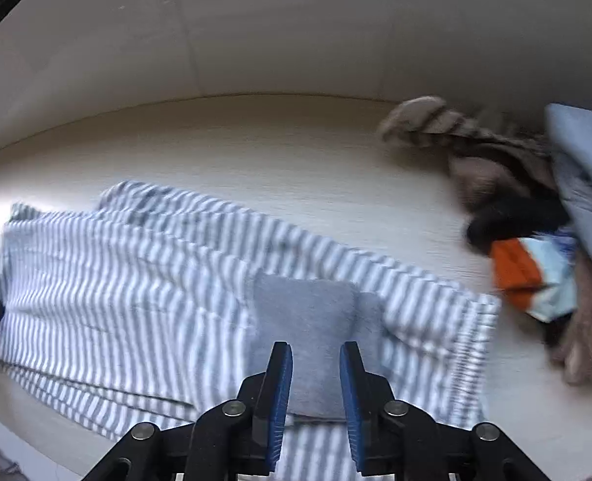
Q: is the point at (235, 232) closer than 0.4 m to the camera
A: Yes
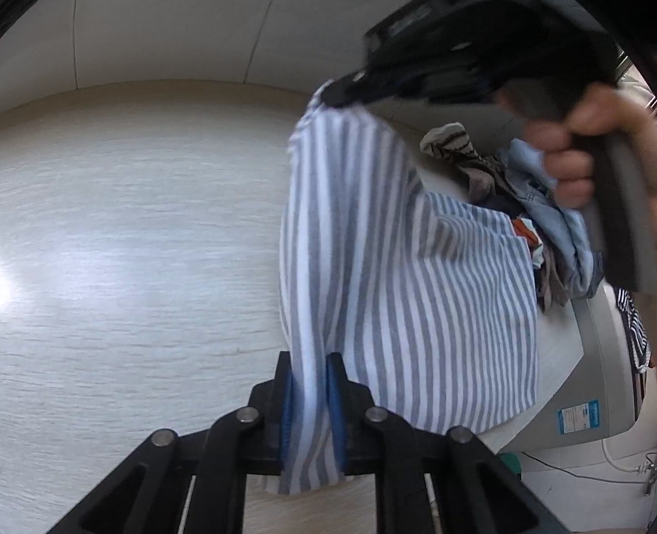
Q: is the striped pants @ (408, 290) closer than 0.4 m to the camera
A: Yes
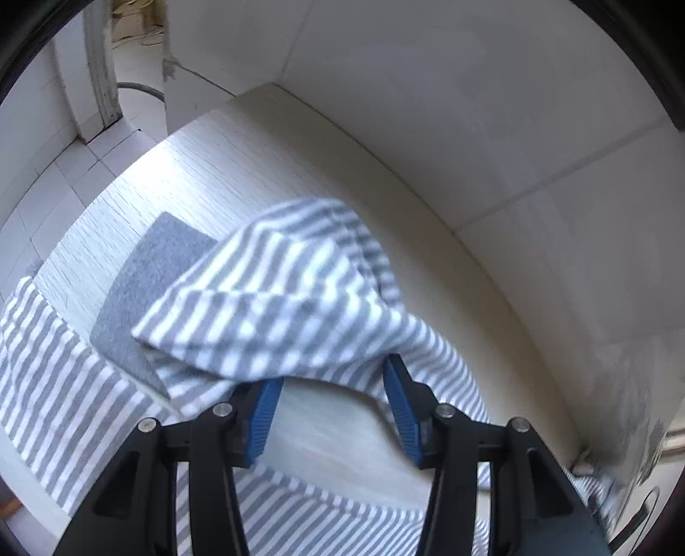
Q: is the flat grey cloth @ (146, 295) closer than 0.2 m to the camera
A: Yes
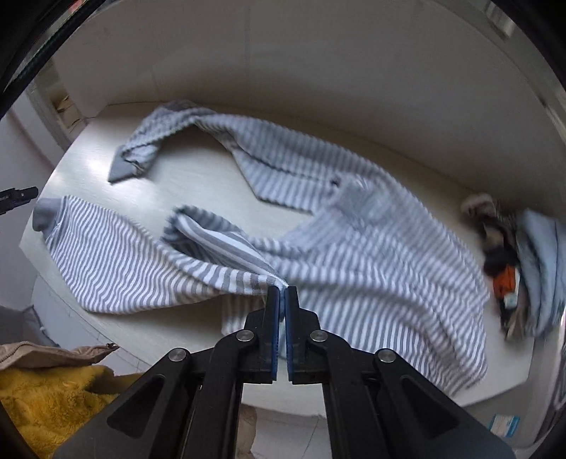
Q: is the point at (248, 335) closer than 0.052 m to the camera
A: No
